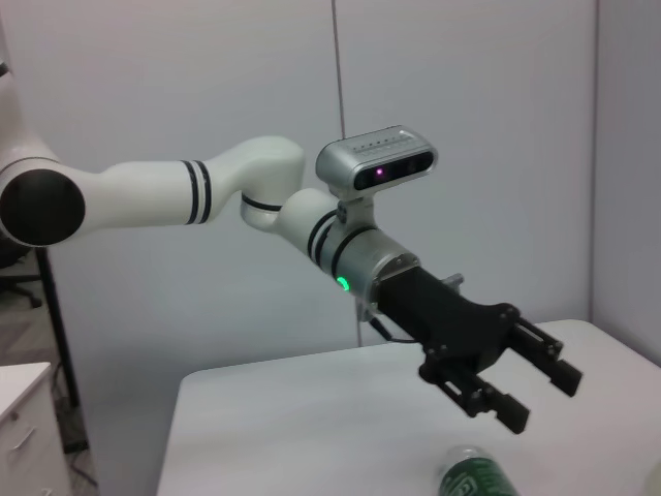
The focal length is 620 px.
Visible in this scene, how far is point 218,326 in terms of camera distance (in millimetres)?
883

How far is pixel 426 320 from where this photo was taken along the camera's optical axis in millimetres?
465

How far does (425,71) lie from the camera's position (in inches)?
32.49

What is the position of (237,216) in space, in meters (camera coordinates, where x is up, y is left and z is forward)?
(0.045, 0.136, 0.846)

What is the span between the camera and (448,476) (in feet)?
1.695

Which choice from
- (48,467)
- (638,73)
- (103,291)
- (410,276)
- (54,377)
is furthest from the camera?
(54,377)

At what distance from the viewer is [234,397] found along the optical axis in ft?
2.596

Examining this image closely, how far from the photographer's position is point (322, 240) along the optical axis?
0.539 metres

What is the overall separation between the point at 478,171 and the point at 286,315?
34.0 centimetres

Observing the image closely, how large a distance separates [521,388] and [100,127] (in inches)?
23.83

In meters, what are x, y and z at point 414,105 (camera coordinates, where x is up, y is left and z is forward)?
(0.191, -0.103, 0.836)

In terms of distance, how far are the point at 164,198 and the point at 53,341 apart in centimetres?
284.4

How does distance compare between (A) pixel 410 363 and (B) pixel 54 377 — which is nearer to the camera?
(A) pixel 410 363

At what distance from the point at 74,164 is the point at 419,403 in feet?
1.696

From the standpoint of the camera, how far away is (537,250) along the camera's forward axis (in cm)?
92.2

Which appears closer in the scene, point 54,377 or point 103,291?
point 103,291

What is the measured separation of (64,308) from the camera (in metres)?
0.848

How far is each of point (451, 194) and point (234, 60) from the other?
1.128ft

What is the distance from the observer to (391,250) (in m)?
0.502

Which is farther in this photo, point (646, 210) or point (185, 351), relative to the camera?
point (185, 351)

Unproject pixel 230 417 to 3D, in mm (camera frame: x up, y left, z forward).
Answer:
(-198, 125, 739)

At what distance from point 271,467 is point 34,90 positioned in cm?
52.4

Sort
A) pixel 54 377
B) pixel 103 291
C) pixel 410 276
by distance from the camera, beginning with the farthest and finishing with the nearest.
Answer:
pixel 54 377
pixel 103 291
pixel 410 276
